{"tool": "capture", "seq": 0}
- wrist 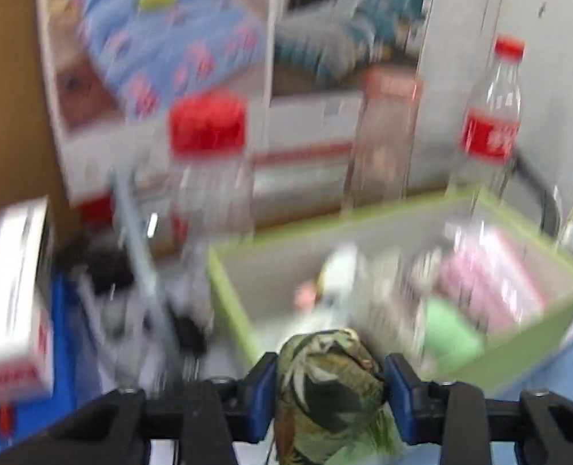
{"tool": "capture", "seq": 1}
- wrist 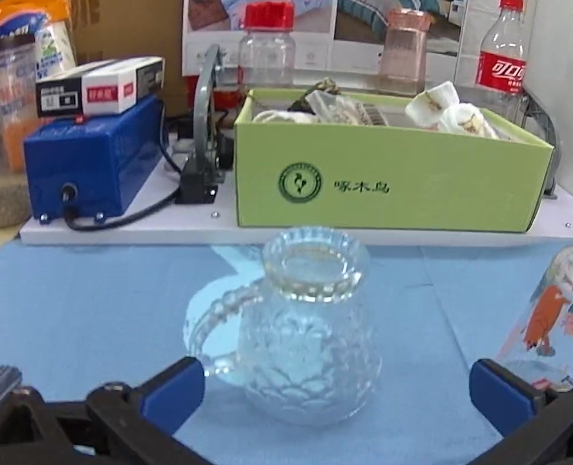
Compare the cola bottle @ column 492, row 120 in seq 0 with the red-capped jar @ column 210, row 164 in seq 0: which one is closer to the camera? the red-capped jar
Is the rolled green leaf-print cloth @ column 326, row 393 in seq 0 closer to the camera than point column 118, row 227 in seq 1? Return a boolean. true
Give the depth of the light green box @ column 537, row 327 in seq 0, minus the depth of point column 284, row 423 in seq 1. 5.9 cm
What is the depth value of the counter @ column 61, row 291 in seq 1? about 29.4 cm
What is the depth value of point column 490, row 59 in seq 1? about 44.5 cm
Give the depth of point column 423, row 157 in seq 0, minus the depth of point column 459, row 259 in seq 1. 11.6 cm
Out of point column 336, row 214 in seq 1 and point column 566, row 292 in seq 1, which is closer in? point column 566, row 292 in seq 1
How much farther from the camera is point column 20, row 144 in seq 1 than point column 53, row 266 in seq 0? 8.7 cm
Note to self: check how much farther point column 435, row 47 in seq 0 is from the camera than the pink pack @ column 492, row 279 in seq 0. about 15.4 cm
